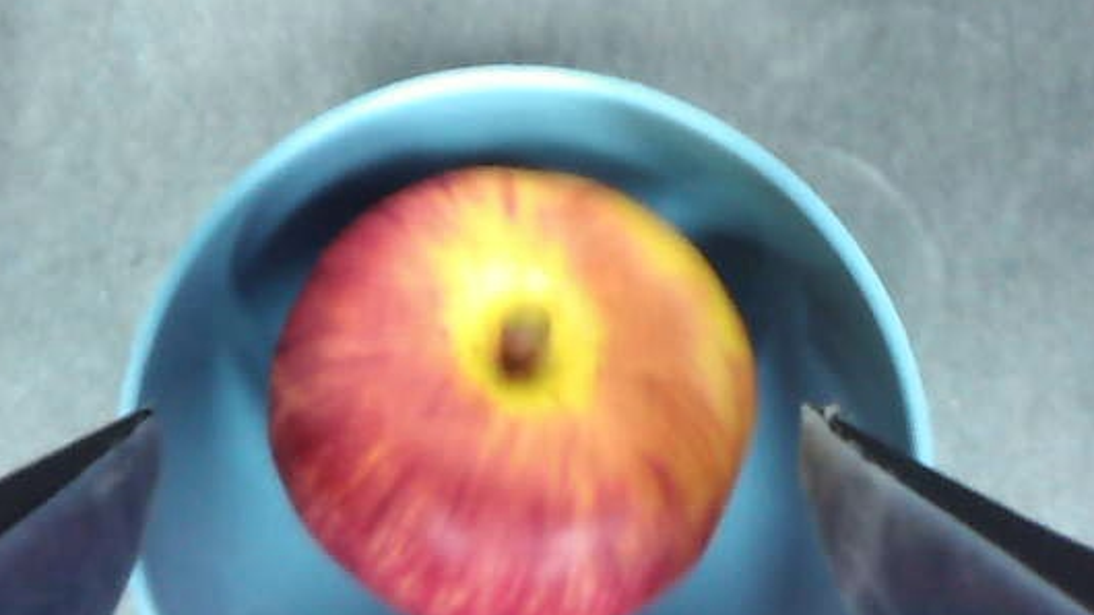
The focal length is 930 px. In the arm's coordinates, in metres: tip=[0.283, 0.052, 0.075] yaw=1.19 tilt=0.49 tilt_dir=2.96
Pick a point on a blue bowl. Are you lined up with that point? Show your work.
Blue bowl: at (228, 320)
Going straight down, the gripper lands at: (492, 434)
Offset right in the image ≈ -0.048 m
Offset up in the image ≈ 0.017 m
Image right, in the arm's axes = (cos(yaw), sin(yaw)) = (cos(1.19), sin(1.19)) = (0.372, 0.928)
Image up, in the arm's axes = (-sin(yaw), cos(yaw)) = (-0.928, 0.372)
Move = offset right × image right + offset up × image up = -0.048 × (0.372, 0.928) + 0.017 × (-0.928, 0.372) = (-0.034, -0.038) m
Target = tip + move = (0.283, 0.052) + (-0.034, -0.038) = (0.249, 0.014) m
Distance to move = √((-0.034)² + (-0.038)²) = 0.051 m
Lined up (within 0.02 m)? 0.051 ≥ 0.02, so no
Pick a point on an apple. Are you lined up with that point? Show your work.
Apple: at (515, 403)
Going straight down, the gripper lands at: (492, 434)
Offset right in the image ≈ 0.004 m
Offset up in the image ≈ 0.005 m
Image right, in the arm's axes = (cos(yaw), sin(yaw)) = (cos(1.19), sin(1.19)) = (0.372, 0.928)
Image up, in the arm's axes = (-sin(yaw), cos(yaw)) = (-0.928, 0.372)
Move = offset right × image right + offset up × image up = 0.004 × (0.372, 0.928) + 0.005 × (-0.928, 0.372) = (-0.003, 0.006) m
Target = tip + move = (0.283, 0.052) + (-0.003, 0.006) = (0.280, 0.058) m
Distance to move = √((-0.003)² + 0.006²) = 0.007 m
Lined up (within 0.02 m)? 0.007 < 0.02, so yes
